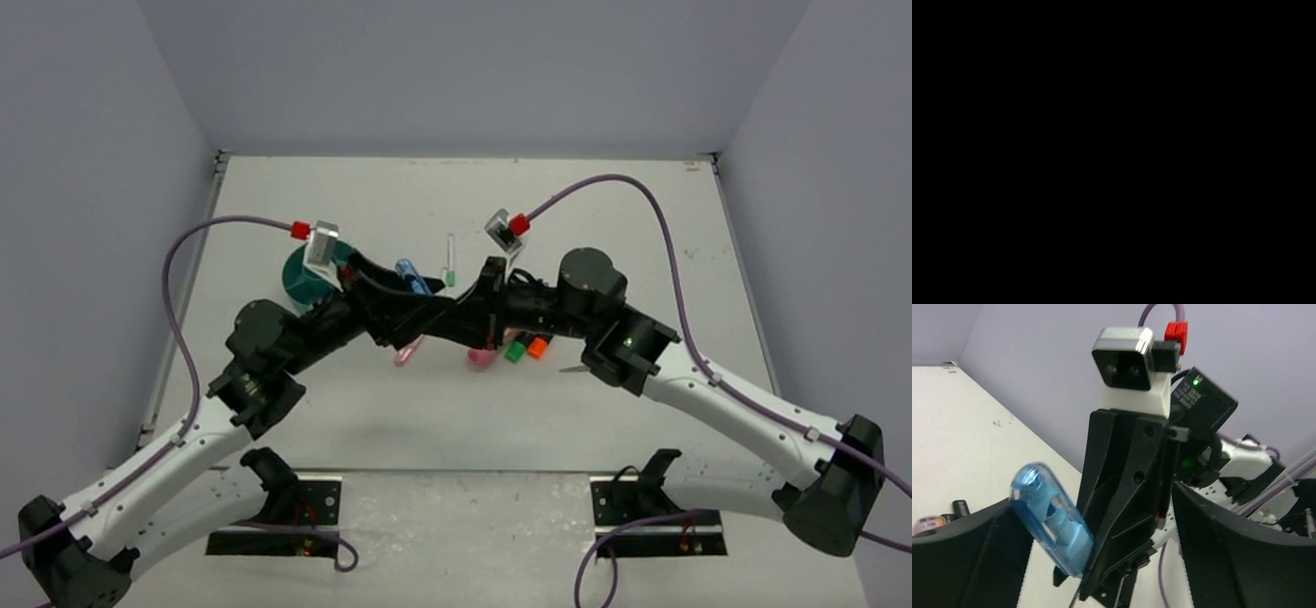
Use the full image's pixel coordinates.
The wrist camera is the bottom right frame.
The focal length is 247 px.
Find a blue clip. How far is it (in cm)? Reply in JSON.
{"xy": [1054, 526], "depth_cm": 11.1}
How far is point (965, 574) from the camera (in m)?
0.075
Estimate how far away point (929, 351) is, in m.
0.724
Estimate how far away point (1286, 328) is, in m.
0.587
